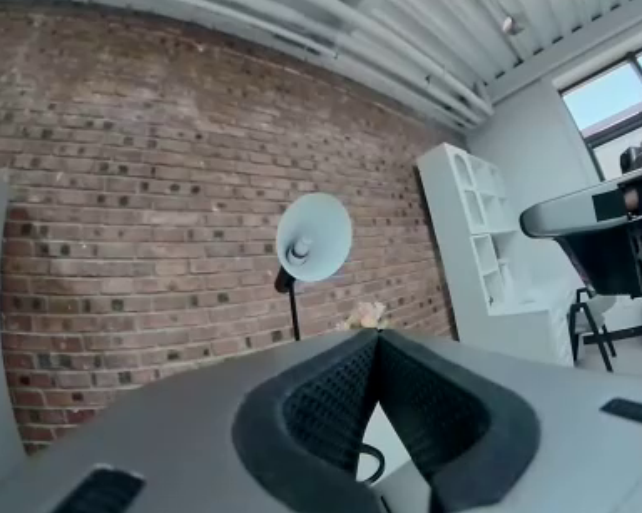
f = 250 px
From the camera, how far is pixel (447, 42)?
1515 millimetres.
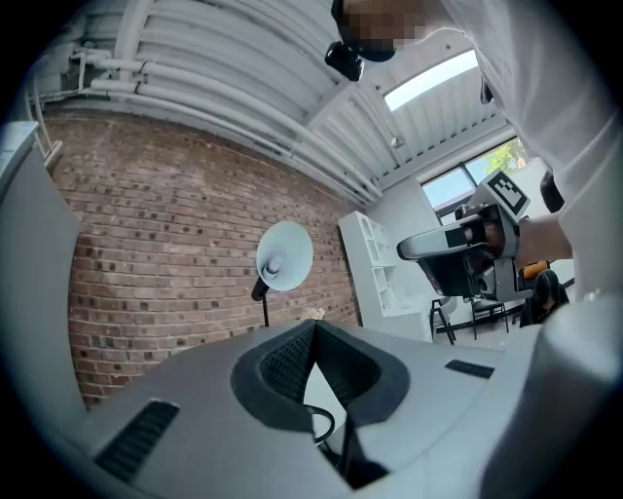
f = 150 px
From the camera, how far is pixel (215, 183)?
891 millimetres.
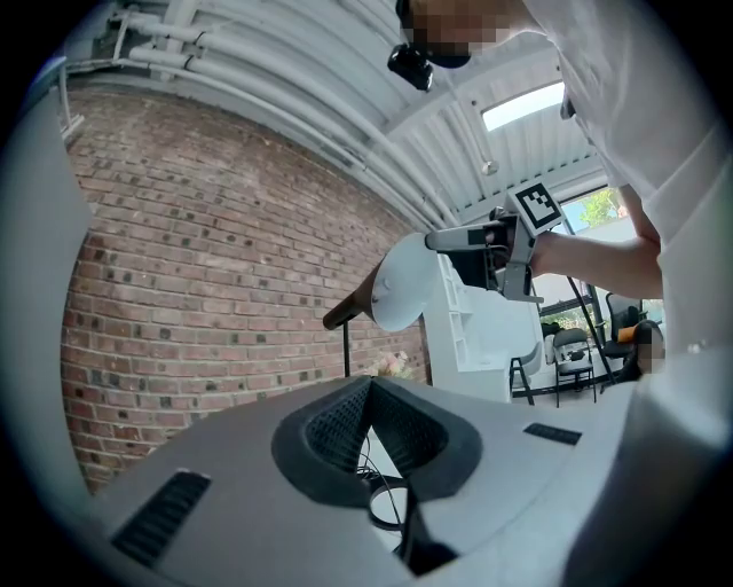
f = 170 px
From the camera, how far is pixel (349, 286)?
1071 millimetres.
